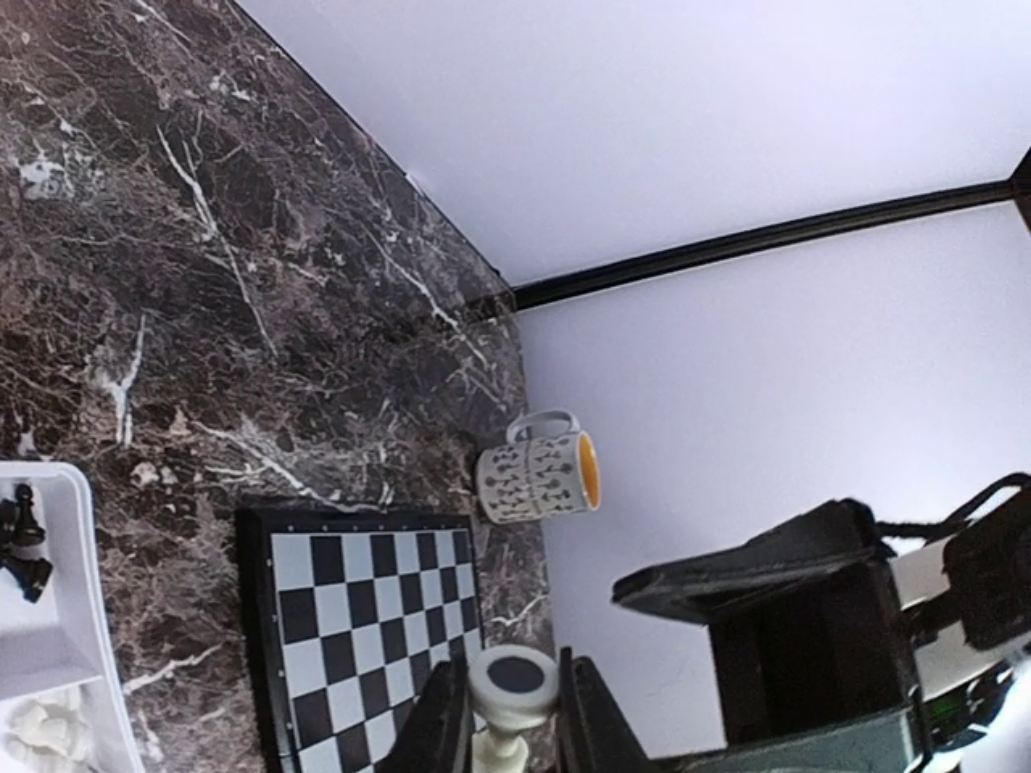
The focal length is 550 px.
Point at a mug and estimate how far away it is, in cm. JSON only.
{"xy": [532, 479], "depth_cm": 56.4}
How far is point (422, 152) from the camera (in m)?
0.60
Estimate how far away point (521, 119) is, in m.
0.57
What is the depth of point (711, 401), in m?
0.81
